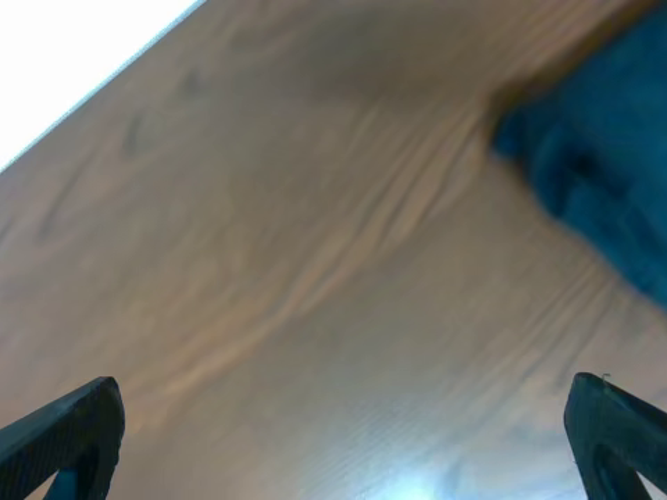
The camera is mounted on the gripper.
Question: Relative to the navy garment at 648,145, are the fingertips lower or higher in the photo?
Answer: In the photo, the fingertips appear lower than the navy garment at 648,145.

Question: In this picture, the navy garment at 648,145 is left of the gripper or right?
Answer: Pretty sure it's right.

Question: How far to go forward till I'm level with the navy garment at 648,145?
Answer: About 11.0 inches along the axis.

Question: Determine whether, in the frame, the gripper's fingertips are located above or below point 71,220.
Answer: The gripper's fingertips appear below point 71,220 in the frame.

